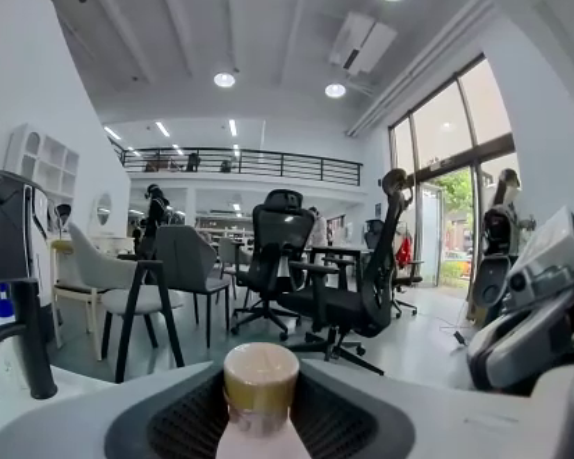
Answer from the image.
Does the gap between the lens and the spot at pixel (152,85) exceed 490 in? No.
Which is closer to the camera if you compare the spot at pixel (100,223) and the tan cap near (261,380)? tan cap near (261,380)
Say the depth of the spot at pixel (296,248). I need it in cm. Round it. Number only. 166
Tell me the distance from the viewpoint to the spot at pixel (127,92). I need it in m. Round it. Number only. 5.16
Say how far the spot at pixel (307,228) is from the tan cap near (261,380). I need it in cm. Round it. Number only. 160
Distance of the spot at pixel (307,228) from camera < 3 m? Yes.
